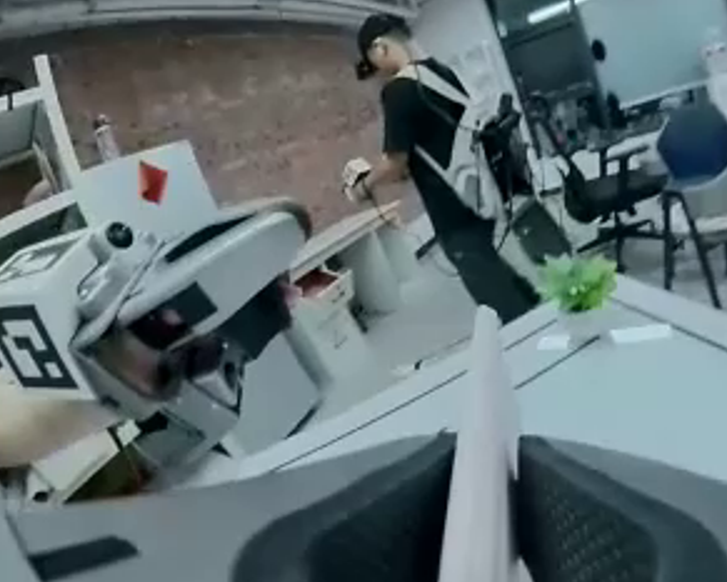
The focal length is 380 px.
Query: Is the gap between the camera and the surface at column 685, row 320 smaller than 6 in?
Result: Nope.
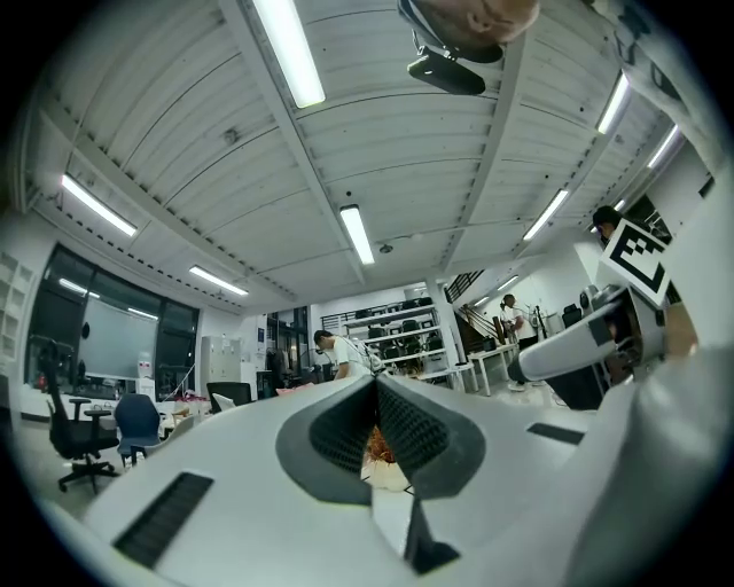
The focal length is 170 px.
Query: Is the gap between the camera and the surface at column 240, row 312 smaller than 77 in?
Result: Nope.
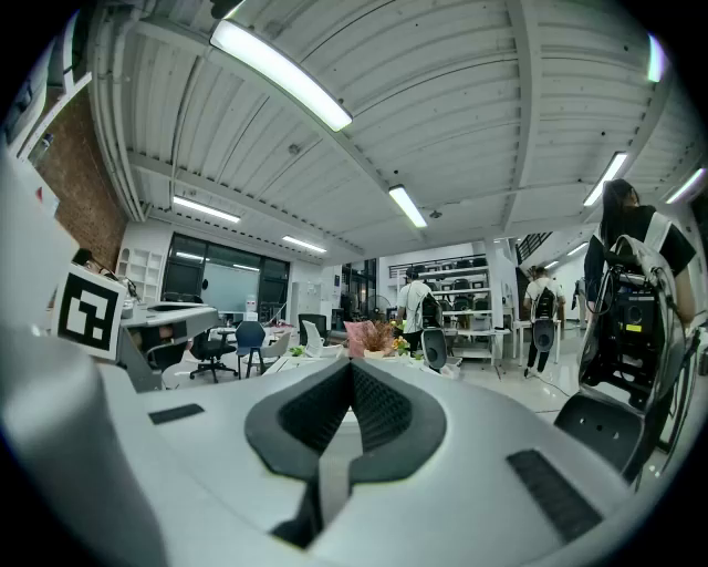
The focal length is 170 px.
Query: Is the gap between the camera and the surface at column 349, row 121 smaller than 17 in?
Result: Nope.
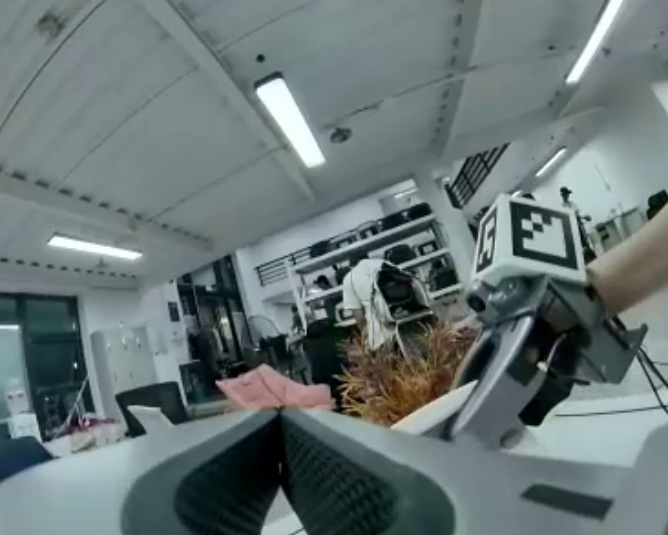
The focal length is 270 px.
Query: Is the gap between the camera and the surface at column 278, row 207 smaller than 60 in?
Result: Nope.
